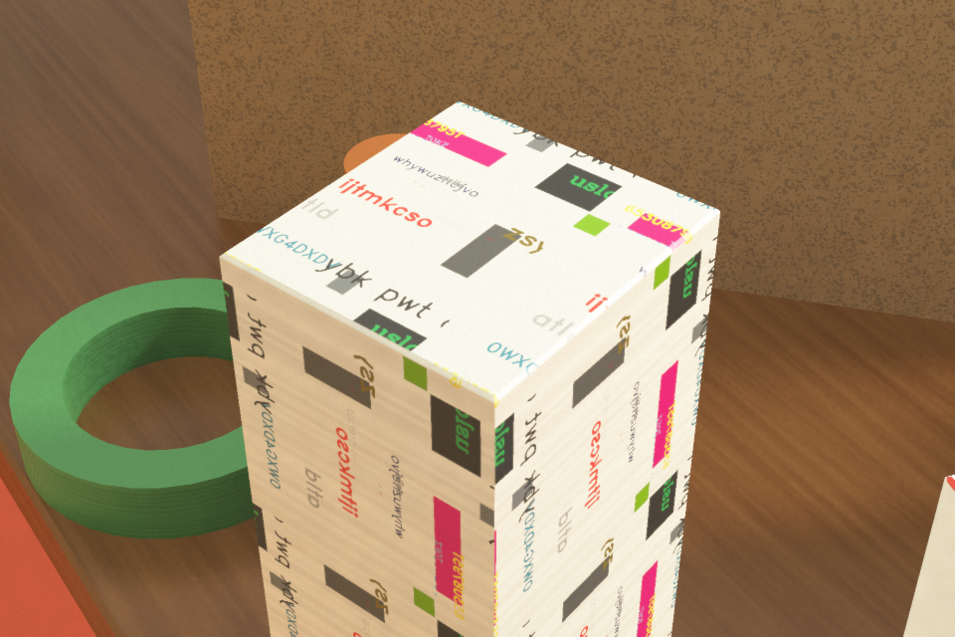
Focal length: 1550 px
Checking: how far is the spot at x=3, y=497 from my camera right now in centimeters? Reply in plain English. -> Roughly 174.8 centimetres.
Checking: how far is the spot at x=253, y=135 from my camera right now in centimeters? Reply in plain English. -> Roughly 62.7 centimetres.
Checking: how far is the spot at x=892, y=47 from my camera right now in centimeters? Reply in plain English. -> Roughly 53.7 centimetres.
Checking: how far is the spot at x=43, y=391 from my camera right now in centimeters? Reply in plain English. -> Roughly 53.6 centimetres.
Checking: how far is the spot at x=303, y=161 from my camera right now in centimeters? Reply in plain English. -> Roughly 62.9 centimetres.
Checking: how far is the spot at x=925, y=323 from my camera right now in centimeters? Reply in plain English. -> Roughly 60.1 centimetres.
How far does the spot at x=129, y=273 lie from the point of view of this shot in centimeters? Reply in plain English. -> Its depth is about 62.8 centimetres.
How much distance lies between the spot at x=3, y=497 and the spot at x=43, y=391, point to point in centimeters? Reply in plain English. -> 128.4 centimetres
